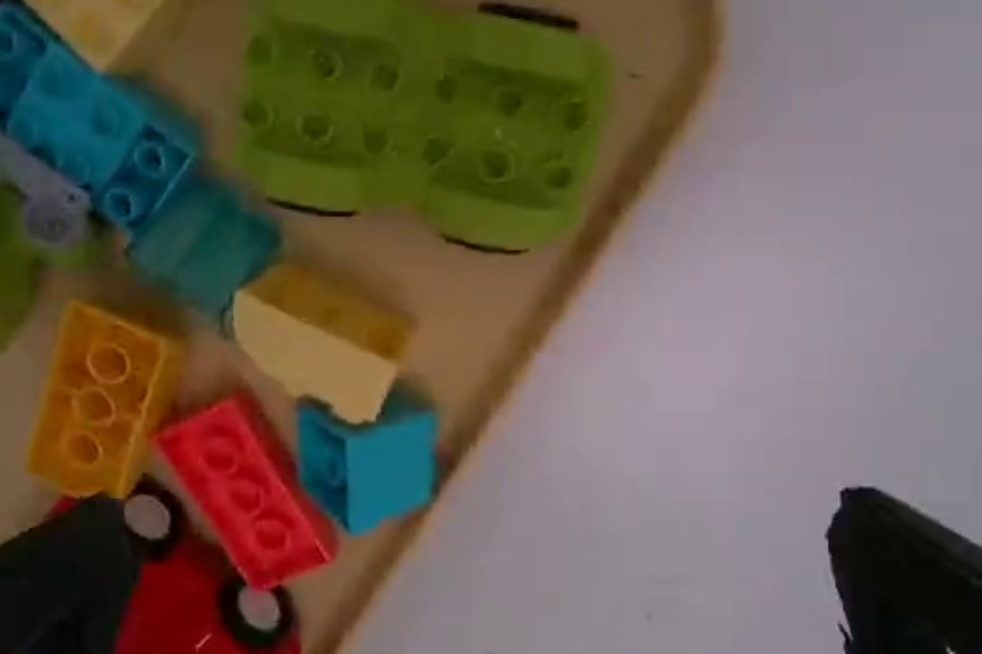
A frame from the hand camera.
Imagine showing someone this image flipped left-to-right; which object would they see farther right, the small blue block at pixel [367, 462] or the orange block at pixel [102, 401]? Answer: the orange block
If you extend the line from the orange block at pixel [102, 401] through the small blue block at pixel [367, 462] beyond the small blue block at pixel [367, 462], does it keep heading right or left horizontally? Answer: right
In the camera's view, which way, left or right, should the yellow-and-cream block at pixel [325, 338] be pushed to move it toward the gripper? Answer: right
